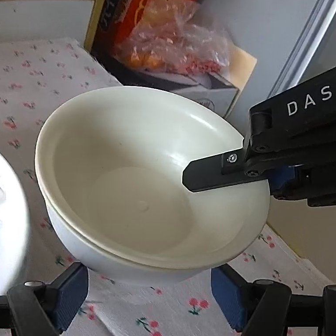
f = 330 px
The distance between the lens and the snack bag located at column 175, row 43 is 66.3 cm.
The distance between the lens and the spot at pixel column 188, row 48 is 67.0 cm.
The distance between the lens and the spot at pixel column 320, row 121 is 10.6 cm.
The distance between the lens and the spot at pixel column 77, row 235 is 11.4 cm.
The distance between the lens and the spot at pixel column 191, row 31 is 64.4 cm.
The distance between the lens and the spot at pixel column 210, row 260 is 11.6 cm.
